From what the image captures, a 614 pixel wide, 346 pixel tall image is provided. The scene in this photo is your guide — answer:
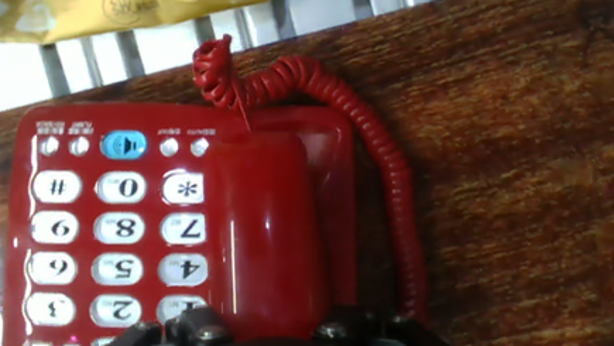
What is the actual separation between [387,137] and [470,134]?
4.2cm

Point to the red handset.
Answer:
(273, 229)

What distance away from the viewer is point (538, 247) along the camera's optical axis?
32.9 centimetres

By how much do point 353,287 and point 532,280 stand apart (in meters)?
0.099

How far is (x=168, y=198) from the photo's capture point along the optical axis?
0.296 meters

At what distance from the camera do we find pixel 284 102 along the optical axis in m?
0.315

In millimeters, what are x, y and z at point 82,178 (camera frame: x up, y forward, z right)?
(-3, 296, -105)

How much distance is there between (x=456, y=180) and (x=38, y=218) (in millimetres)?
203

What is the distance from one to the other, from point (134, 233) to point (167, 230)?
0.049ft

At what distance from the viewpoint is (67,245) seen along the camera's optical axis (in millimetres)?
295

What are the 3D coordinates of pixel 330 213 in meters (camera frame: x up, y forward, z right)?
(-0.019, 0.299, 0.011)

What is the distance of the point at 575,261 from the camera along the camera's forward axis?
330mm

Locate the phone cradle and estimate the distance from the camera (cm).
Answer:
[332,178], 30.0 cm

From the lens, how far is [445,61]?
0.315 m

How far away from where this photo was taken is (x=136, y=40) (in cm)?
31.9

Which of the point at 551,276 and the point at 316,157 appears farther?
the point at 551,276

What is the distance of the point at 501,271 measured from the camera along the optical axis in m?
0.332
